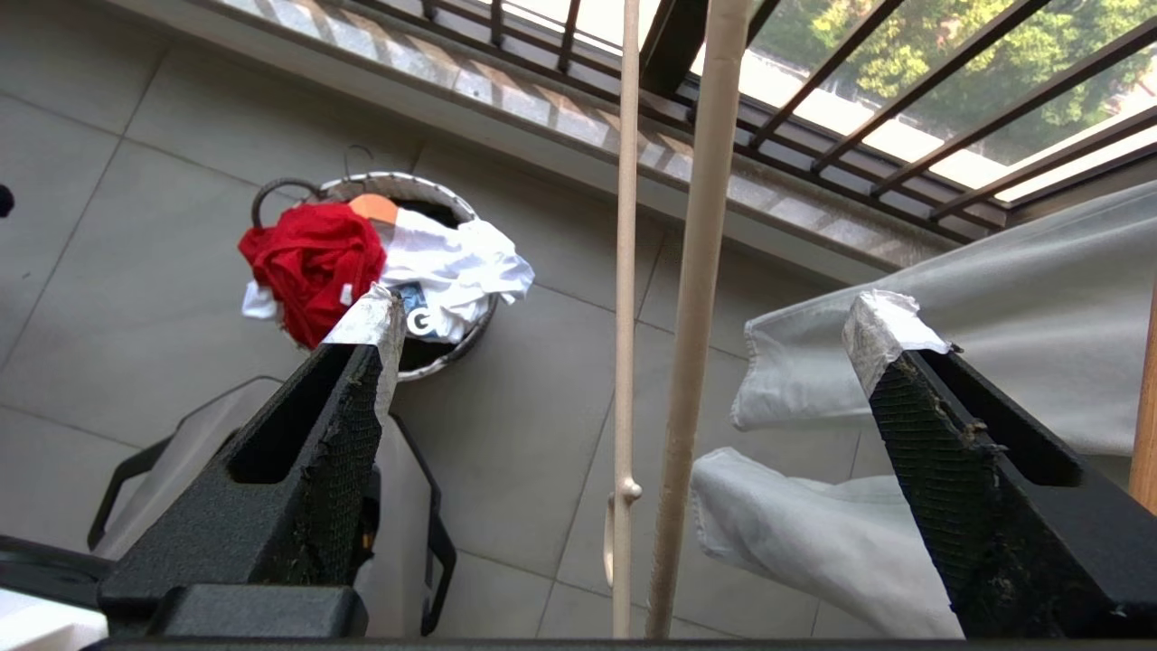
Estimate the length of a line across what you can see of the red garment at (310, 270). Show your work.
Physical span ≈ 17.7 cm
Edges: (272, 294), (374, 231)
Span in the image = √((374 - 272)² + (294 - 231)²) = 120 px
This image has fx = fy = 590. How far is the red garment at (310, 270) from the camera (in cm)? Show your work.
Distance from the camera = focal length · physical span / span in the image = 590 · 17.7 / 120 = 87.0 cm
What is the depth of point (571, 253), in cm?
134.3
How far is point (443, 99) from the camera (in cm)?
113.4
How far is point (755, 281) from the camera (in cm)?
136.5
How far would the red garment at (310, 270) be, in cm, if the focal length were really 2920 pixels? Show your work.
Distance from the camera = focal length · physical span / span in the image = 2920 · 17.7 / 120 = 430.7 cm
